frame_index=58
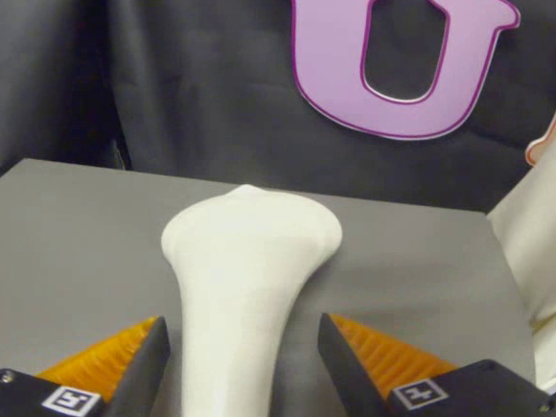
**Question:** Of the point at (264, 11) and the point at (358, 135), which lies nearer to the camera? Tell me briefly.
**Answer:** Going with the point at (264, 11).

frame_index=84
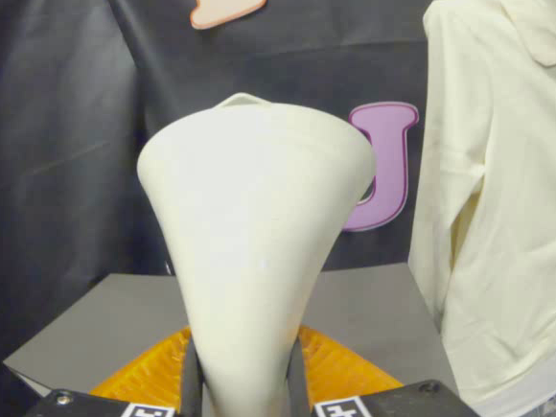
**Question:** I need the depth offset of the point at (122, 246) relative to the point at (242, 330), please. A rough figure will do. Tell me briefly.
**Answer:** It's 20 inches farther away.

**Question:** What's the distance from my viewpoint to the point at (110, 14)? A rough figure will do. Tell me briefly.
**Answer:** Somewhere near 19 inches.

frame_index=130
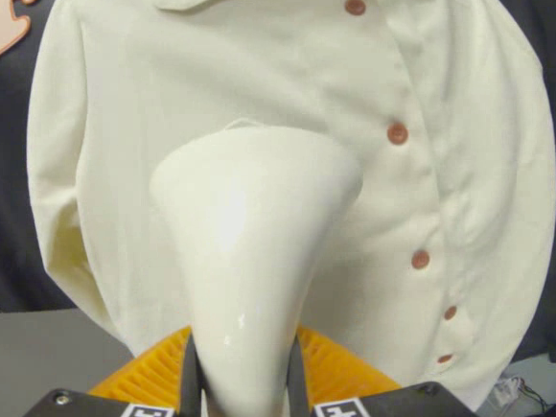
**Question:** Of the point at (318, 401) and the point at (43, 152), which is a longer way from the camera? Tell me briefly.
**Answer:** The point at (43, 152) is further.

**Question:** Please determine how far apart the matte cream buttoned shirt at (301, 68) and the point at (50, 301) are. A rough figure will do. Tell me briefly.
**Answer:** Around 28 inches.

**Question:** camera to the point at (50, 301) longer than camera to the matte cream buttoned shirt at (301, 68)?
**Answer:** Yes.

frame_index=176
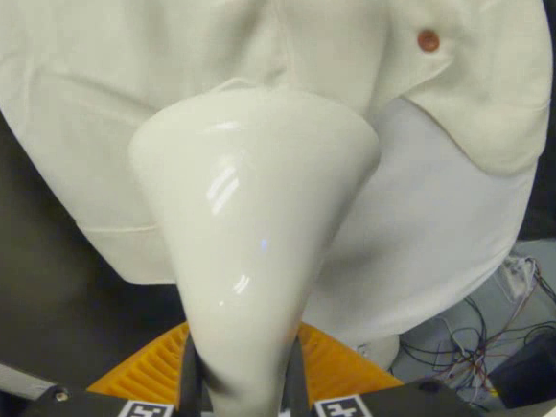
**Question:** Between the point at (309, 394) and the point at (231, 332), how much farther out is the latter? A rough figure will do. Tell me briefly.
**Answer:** Around 1 inch, I think.

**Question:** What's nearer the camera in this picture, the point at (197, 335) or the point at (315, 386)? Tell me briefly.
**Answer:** Pretty sure it's the point at (315, 386).

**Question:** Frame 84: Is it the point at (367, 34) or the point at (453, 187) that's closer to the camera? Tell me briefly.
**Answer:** The point at (453, 187) is nearer the lens.

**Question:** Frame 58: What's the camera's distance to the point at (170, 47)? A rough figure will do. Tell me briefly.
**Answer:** It's 16 inches away.

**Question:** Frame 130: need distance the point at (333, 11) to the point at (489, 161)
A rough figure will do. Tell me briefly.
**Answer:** Around 7 inches, point to point.

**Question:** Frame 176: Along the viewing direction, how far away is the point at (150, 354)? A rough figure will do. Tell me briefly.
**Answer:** 4 inches from the camera.

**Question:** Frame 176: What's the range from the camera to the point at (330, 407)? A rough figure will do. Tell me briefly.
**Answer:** About 3 inches.

